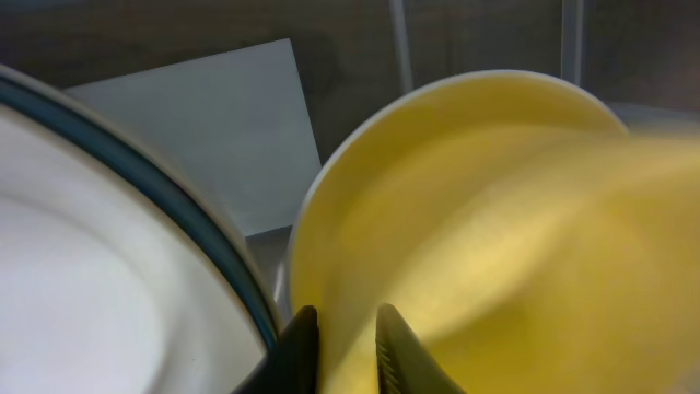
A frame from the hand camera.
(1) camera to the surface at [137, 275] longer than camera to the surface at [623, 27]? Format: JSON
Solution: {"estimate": false}
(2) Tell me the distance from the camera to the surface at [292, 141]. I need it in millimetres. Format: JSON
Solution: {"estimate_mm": 141}
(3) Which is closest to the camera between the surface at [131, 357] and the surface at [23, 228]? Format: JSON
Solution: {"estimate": "surface at [23, 228]"}
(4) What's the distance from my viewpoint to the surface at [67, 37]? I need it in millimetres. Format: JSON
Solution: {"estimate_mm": 119}
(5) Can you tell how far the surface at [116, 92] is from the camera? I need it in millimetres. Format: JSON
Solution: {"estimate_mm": 126}
